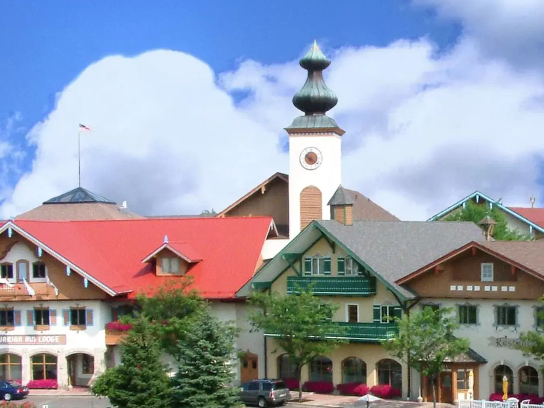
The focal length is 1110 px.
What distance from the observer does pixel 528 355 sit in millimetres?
48654

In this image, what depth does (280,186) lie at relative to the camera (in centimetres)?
7818

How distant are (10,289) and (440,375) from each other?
76.2 ft

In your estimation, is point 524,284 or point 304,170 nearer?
point 524,284

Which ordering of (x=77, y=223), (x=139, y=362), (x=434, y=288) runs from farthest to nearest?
(x=77, y=223)
(x=434, y=288)
(x=139, y=362)

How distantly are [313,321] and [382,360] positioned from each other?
13.7 ft

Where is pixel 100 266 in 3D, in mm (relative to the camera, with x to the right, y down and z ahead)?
(-9377, 3427, 60995)

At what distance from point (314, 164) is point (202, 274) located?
54.4 ft

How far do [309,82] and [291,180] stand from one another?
6.80 meters

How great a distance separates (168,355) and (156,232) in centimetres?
971

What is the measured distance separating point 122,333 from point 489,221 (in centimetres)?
2347

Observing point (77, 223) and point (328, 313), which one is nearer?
point (328, 313)

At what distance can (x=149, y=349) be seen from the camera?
44.8m

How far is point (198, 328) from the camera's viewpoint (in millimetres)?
45393

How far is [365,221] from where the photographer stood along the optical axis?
63723mm

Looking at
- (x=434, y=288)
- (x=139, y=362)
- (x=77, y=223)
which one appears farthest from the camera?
(x=77, y=223)

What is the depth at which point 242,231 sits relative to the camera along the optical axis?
6399 centimetres

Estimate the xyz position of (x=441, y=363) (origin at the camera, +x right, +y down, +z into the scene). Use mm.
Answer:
(7466, 7017, 49040)

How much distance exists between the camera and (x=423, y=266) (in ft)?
178

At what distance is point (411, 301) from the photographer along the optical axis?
5273cm

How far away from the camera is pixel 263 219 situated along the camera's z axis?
212 feet

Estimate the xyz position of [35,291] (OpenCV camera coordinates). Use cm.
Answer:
(-1250, 463, 5907)

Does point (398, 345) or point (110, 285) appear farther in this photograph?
point (110, 285)
